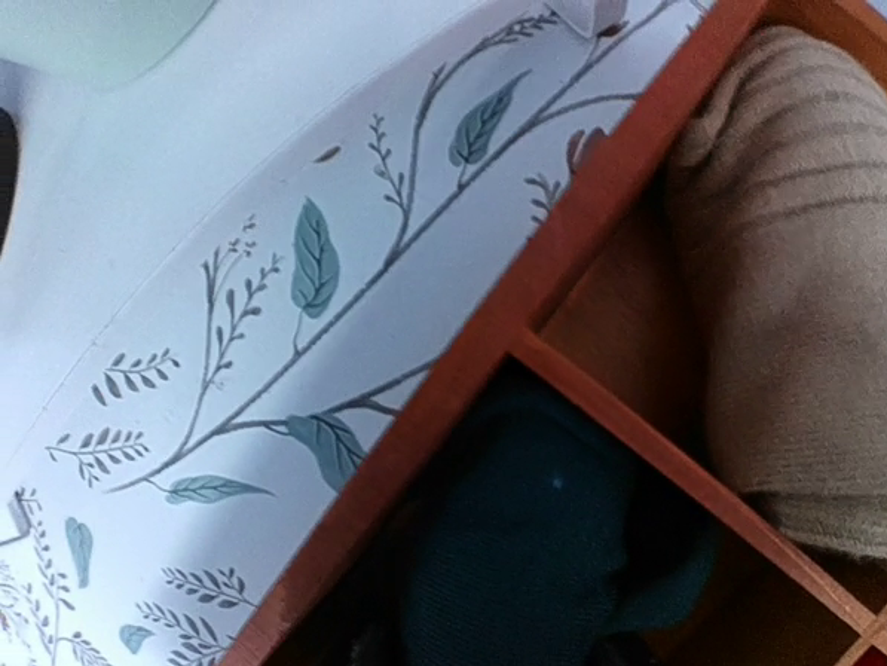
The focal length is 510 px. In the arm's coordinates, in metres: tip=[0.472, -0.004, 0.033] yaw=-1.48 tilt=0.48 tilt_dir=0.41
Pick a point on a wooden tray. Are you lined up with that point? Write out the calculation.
Wooden tray: pixel (526, 327)
Spot straight below the gripper: (485, 612)
Offset right in the picture ≈ 0.011 m
Offset up in the picture ≈ 0.055 m
Picture right, in the arm's axes = (cos(yaw), sin(yaw)) = (cos(-1.48), sin(-1.48)) = (0.091, -0.996)
Picture up, in the arm's axes = (-sin(yaw), cos(yaw)) = (0.996, 0.091)
Move = offset right * picture right + offset up * picture up = 0.011 * (0.091, -0.996) + 0.055 * (0.996, 0.091) = (0.056, -0.006) m
Goal = tip + move = (0.472, -0.004) + (0.056, -0.006) = (0.528, -0.010) m
Length of the move = sqrt(0.056^2 + (-0.006)^2) = 0.056 m
Lined up (within 0.02 m)? 0.056 >= 0.02, so no
